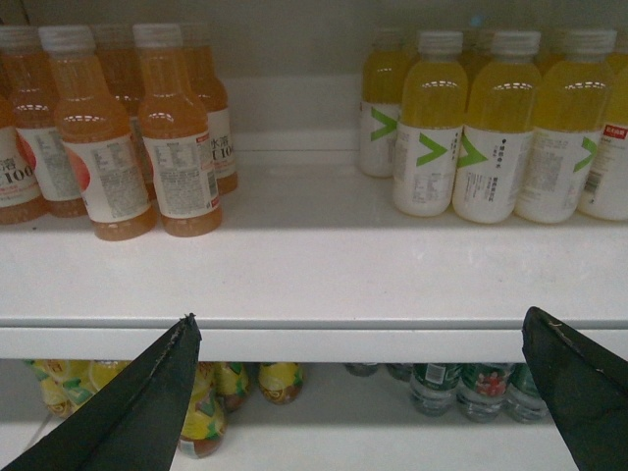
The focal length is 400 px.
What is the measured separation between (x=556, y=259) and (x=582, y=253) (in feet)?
0.101

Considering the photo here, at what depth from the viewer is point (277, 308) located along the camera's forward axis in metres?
0.317

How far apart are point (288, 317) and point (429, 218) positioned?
21.5 centimetres

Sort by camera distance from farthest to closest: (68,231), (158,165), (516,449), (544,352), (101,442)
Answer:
(516,449) → (68,231) → (158,165) → (544,352) → (101,442)

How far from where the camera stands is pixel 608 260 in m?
0.367

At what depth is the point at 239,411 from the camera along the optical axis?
566 millimetres

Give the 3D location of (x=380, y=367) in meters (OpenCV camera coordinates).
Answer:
(0.092, 0.196, 0.636)

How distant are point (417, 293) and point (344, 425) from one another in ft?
1.016

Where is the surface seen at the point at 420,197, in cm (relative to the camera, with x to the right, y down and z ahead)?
(10.4, -5.1, 42.1)

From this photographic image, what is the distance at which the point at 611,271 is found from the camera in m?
0.353

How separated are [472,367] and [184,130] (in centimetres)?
44.4

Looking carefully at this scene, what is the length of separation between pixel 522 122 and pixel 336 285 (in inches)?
9.12

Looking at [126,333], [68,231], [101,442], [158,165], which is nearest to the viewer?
[101,442]

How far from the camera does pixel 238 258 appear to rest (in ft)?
1.241

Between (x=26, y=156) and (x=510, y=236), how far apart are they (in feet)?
1.715

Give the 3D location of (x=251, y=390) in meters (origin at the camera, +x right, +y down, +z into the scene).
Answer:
(-0.108, 0.218, 0.596)

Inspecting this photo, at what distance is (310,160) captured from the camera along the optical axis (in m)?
0.586

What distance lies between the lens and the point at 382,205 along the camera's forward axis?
470mm

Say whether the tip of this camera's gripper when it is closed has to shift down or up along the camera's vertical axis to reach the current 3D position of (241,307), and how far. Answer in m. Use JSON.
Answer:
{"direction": "down", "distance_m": 0.027}

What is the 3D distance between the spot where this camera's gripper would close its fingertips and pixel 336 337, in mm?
211

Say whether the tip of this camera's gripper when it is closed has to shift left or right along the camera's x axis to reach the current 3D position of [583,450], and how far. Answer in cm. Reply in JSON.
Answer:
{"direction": "right", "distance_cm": 4.6}

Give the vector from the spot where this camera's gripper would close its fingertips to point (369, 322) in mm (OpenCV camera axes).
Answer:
(27, 36, 204)

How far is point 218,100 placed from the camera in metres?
0.454

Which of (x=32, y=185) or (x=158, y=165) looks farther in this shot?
(x=32, y=185)

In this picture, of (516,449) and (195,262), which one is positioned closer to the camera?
(195,262)

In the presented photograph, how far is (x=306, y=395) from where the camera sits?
59.1 cm

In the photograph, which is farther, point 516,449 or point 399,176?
point 516,449
